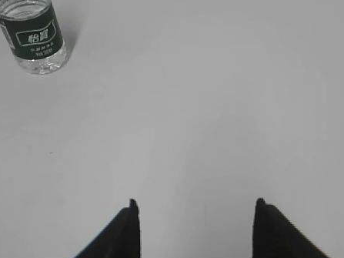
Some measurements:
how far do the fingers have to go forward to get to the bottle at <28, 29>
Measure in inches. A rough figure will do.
13 inches
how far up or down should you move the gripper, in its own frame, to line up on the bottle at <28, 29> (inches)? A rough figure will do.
1 inch up
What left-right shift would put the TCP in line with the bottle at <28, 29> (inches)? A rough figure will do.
7 inches left
